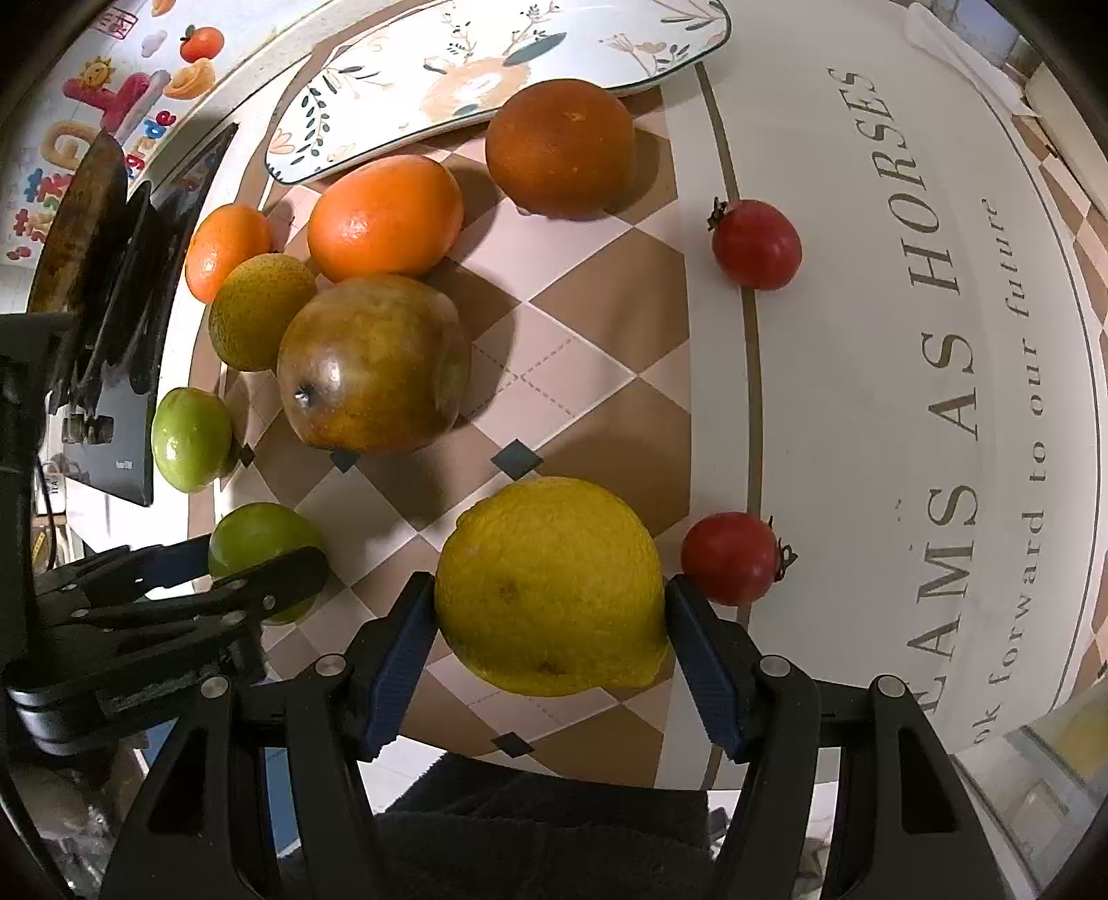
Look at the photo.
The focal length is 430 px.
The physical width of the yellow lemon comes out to 58 mm.
